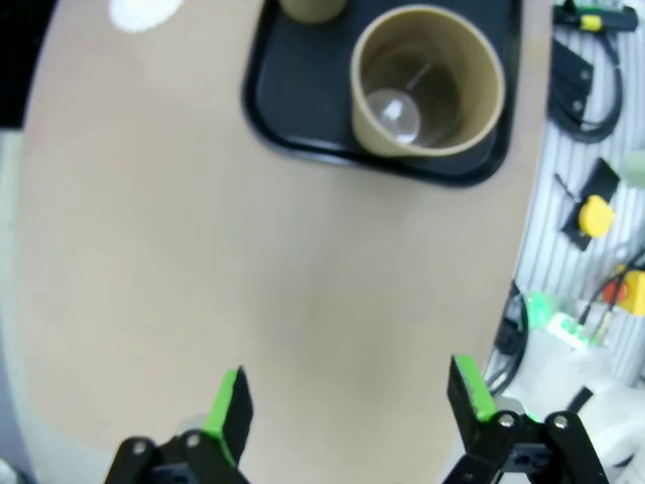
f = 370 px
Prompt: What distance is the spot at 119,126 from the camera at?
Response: The spot at 119,126 has a depth from the camera of 33.2 centimetres.

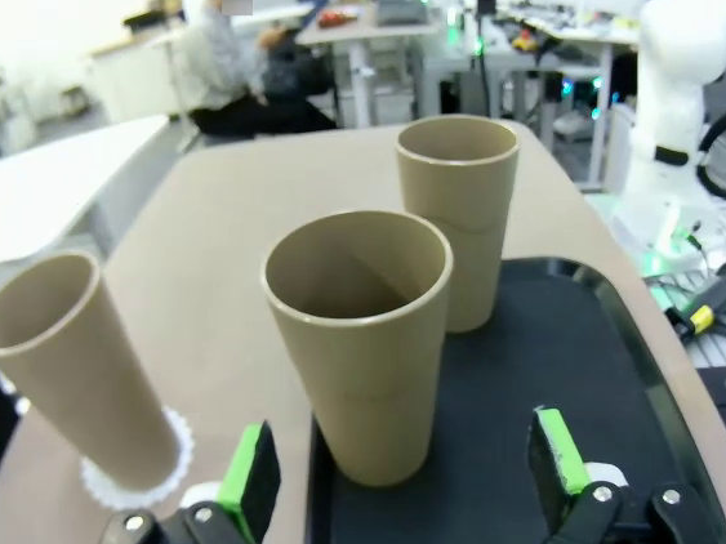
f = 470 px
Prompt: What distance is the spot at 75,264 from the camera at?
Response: The spot at 75,264 has a depth from the camera of 24.7 centimetres.

